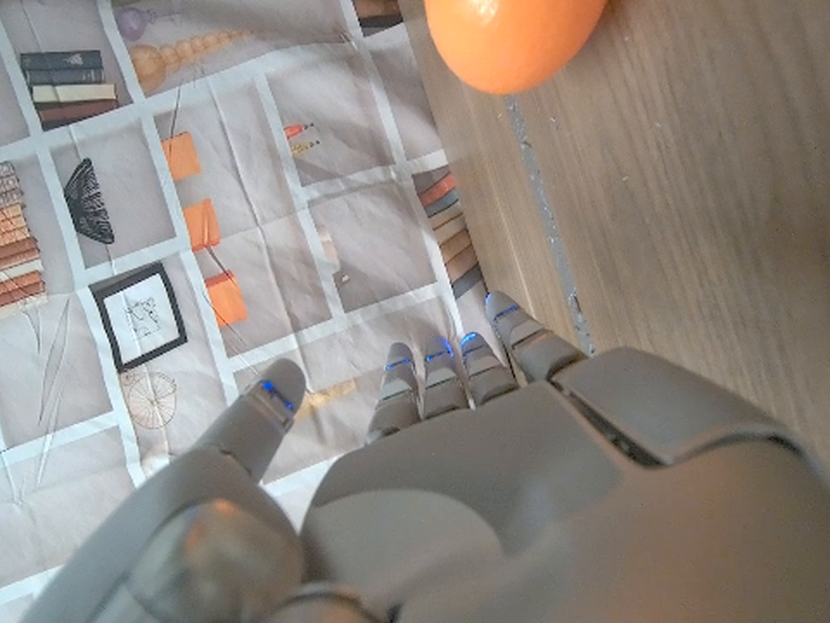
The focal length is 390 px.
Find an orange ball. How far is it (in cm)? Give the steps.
Position in the image: (509, 42)
Edge pixels: (436, 46), (581, 46)
Apparent span = 581 - 436 = 145 px
True span ≈ 5.6 cm
Depth = focal length · true span / apparent span = 390 · 5.6 / 145 = 15.1 cm
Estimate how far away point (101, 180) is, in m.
0.51
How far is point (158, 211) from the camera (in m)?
0.51
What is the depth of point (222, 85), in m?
0.52
